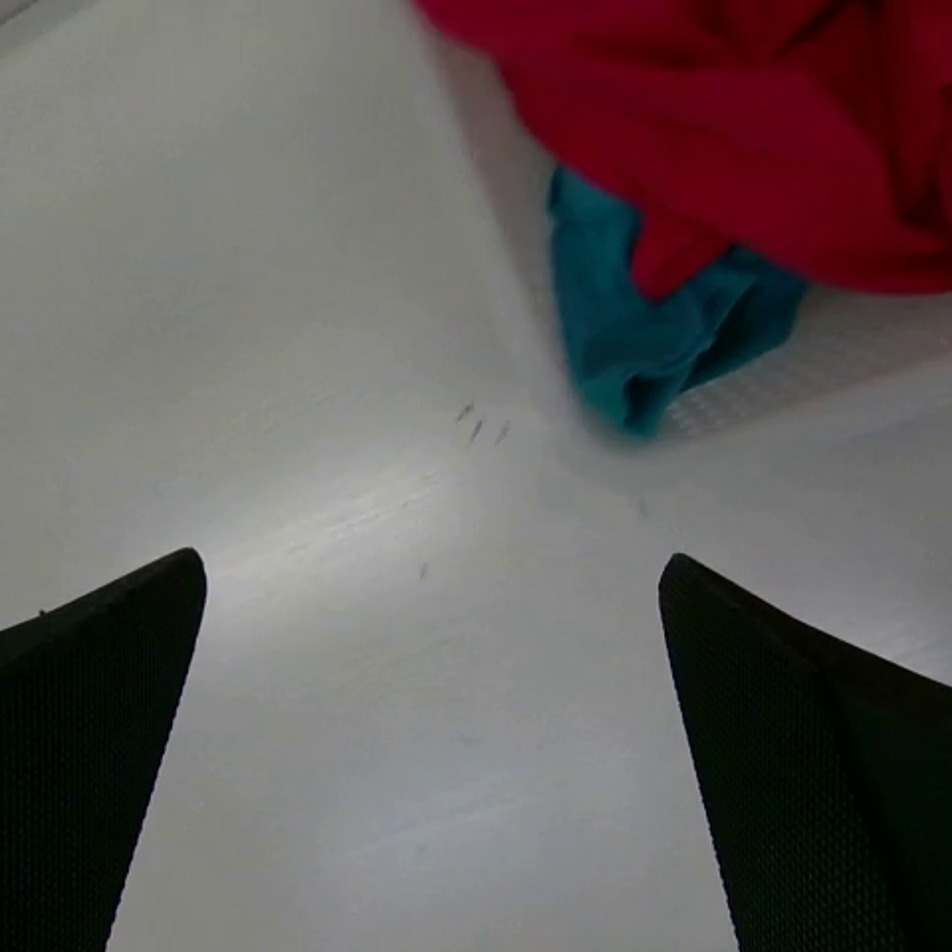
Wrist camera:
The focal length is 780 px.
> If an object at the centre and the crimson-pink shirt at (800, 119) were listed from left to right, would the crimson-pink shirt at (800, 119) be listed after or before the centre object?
after
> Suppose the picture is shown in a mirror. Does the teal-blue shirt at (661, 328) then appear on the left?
yes
